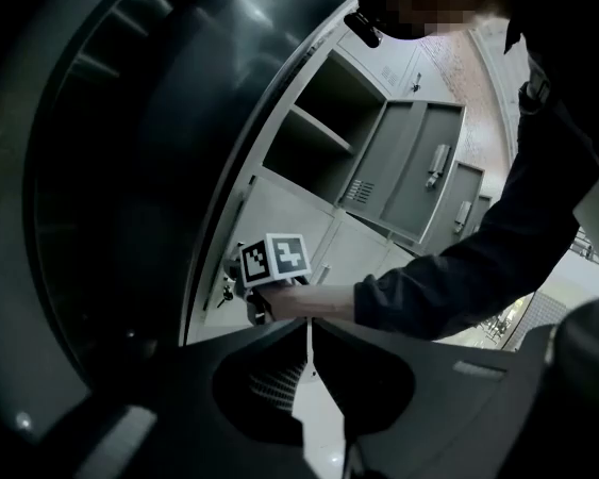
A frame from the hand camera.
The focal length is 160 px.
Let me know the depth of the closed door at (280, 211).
0.422 m
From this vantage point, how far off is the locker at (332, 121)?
0.591 m
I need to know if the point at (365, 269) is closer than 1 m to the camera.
yep
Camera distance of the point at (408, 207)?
0.322 m
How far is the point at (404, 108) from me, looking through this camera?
0.355 m
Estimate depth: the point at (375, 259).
0.604 m
